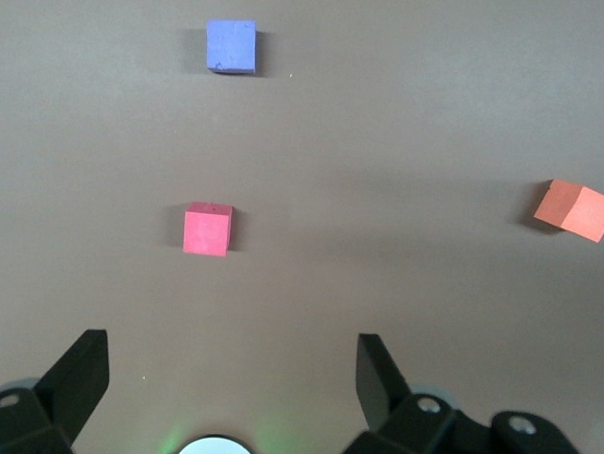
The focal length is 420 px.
Prompt: Packing a shelf left to right in the order shown in the photo, does the purple-blue cube at (x=231, y=47) go in after or before the orange block at (x=571, y=210)?
A: after
B: before
Response: B

Prompt: In an unmirrored copy of the camera image, which side of the purple-blue cube at (x=231, y=47) would the orange block at (x=571, y=210) appear on: right or left?
A: right
B: left
Response: A

Prompt: Suppose the picture is drawn on a screen starting at its top row. Which shows up first, the pinkish-red cube at (x=206, y=228) or the purple-blue cube at (x=231, y=47)?
A: the pinkish-red cube
B: the purple-blue cube
Response: B

